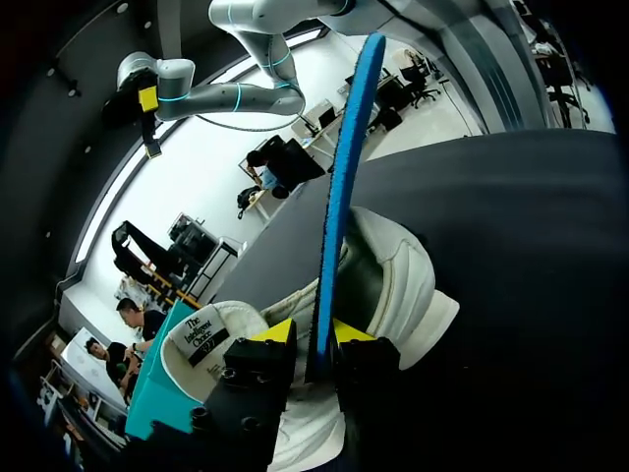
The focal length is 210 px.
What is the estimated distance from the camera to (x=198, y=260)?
2.352 meters

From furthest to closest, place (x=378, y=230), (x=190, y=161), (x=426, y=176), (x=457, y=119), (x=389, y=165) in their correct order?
(x=190, y=161), (x=457, y=119), (x=389, y=165), (x=426, y=176), (x=378, y=230)

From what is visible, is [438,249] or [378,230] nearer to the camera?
[378,230]

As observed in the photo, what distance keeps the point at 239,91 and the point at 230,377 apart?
2.121 feet

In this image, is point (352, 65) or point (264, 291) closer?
point (264, 291)

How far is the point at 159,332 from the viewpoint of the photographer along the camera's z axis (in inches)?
19.68

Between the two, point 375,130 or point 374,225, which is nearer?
point 374,225

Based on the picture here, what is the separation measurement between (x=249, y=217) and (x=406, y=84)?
3.962 m

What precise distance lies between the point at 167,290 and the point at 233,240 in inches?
47.97

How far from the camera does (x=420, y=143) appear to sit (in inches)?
79.80

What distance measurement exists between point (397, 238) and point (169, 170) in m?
3.303

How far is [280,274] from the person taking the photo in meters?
0.448

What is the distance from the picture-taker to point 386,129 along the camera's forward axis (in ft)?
10.173

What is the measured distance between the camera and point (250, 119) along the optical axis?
278.0cm

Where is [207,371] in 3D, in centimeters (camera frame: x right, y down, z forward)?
(-7.4, 9.2, 11.2)

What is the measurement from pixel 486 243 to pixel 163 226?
10.779ft

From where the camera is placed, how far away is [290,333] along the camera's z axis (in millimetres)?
96

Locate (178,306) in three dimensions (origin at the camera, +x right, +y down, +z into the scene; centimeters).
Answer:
(-39.7, 19.2, 49.8)

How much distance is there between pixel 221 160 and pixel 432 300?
10.472 ft

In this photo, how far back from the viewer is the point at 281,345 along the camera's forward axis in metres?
0.081

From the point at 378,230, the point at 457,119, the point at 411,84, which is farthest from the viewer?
the point at 411,84

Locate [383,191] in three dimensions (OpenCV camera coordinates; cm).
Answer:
(13.0, -9.2, 36.0)

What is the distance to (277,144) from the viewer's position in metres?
1.942
